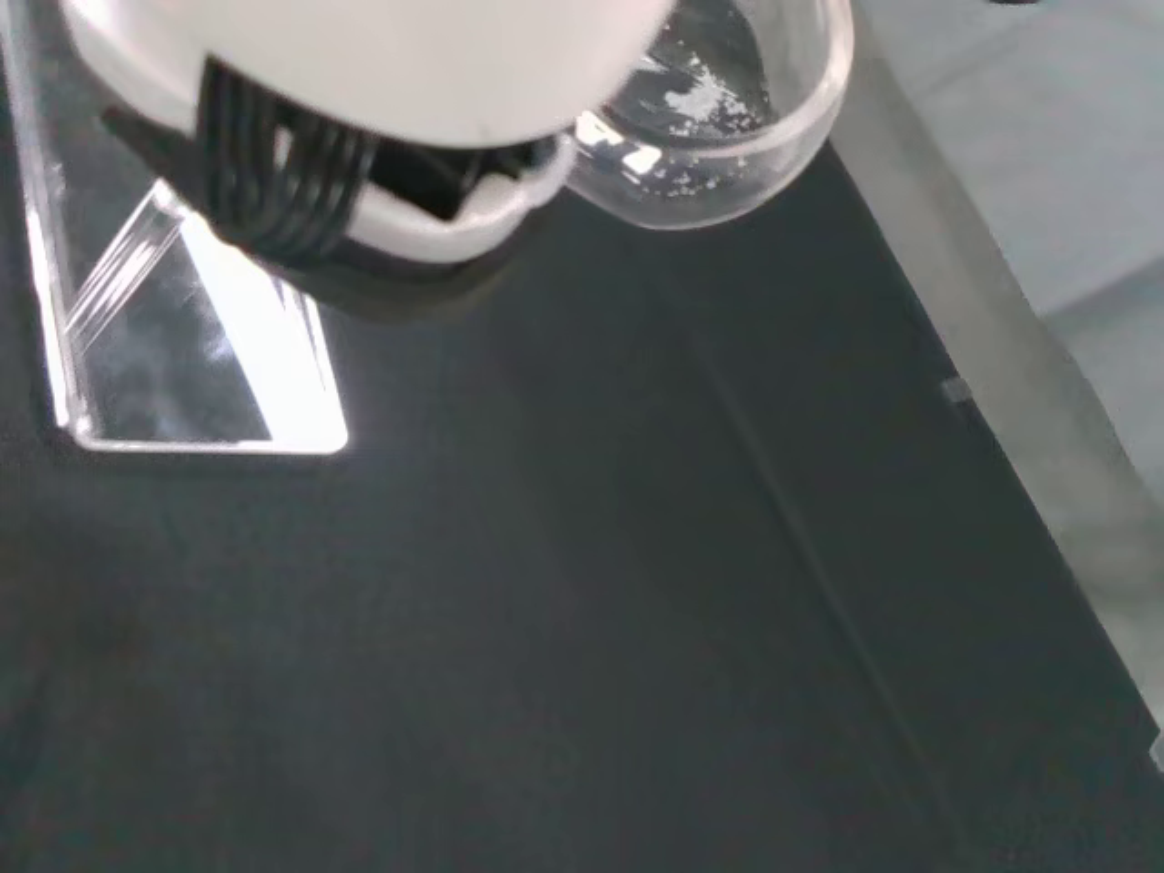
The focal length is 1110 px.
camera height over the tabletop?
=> Roughly 12.4 inches
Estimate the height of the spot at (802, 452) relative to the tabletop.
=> Roughly 0.0 inches
